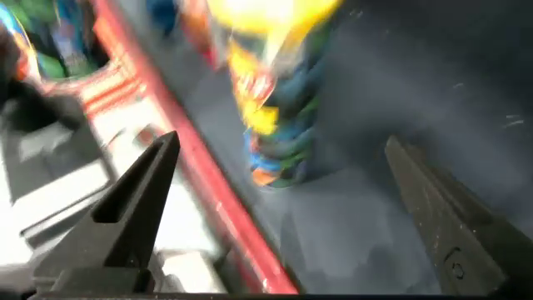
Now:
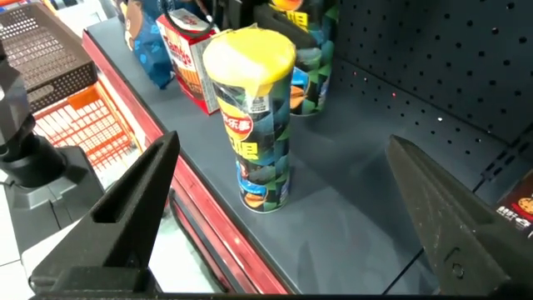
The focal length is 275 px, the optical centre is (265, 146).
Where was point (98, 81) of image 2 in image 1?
[98, 21]
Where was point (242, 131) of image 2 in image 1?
[258, 94]
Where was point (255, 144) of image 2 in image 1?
[275, 110]
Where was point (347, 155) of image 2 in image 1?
[377, 129]
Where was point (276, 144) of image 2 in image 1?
[300, 116]
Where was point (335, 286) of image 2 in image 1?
[350, 281]
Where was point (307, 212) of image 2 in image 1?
[325, 192]
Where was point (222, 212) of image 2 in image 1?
[227, 184]
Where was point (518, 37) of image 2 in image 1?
out of view
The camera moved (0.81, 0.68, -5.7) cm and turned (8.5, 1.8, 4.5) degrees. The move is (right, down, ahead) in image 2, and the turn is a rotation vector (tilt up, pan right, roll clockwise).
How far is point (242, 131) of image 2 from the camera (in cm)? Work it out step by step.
In image 1: (258, 94)
Lens distortion: small
Without the rotation = (258, 94) rotated by (-8.5, -1.8, -4.5) degrees = (247, 136)
Disparity in x = 247 - 242 = 5 px, too small to triangulate
Depth: about 23.7 cm
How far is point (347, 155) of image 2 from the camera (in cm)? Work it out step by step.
In image 1: (377, 129)
Lens distortion: small
Without the rotation = (377, 129) rotated by (-8.5, -1.8, -4.5) degrees = (367, 161)
Disparity in x = 367 - 347 = 20 px
Pixels from centre = 367 - 265 = 102 px
Depth = (focal length * move right - pixels from centre * move ahead) / disparity = (275 * 0.81 - 102 * (-5.7)) / 20 = (222.75 - (-581.4)) / 20 = 804.15 / 20 = 40.2 cm
